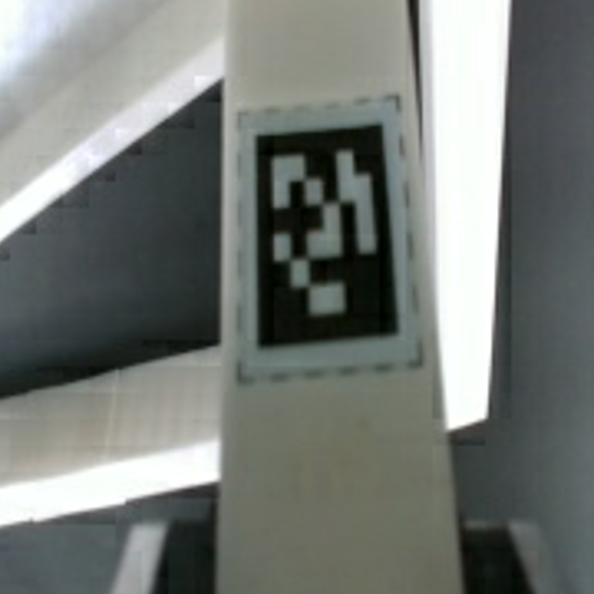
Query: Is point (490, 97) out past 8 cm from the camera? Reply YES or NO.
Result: YES
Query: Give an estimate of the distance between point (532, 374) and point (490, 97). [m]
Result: Approximately 0.140 m.
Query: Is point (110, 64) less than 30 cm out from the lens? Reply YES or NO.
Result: YES
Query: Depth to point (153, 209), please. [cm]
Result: Roughly 21.1 cm.
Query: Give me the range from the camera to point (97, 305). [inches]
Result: About 9.4 in from the camera.
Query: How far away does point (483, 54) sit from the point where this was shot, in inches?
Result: It's roughly 5.7 in from the lens.
